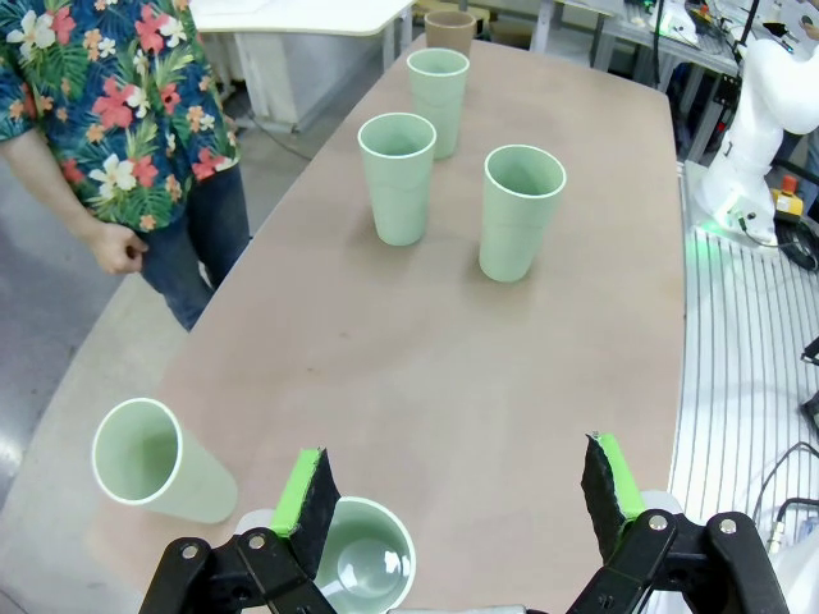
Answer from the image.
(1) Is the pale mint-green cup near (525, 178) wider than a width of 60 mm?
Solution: Yep.
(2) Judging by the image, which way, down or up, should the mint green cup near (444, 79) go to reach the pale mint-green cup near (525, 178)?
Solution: down
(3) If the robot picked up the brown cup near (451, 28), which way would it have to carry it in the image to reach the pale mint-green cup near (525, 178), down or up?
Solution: down
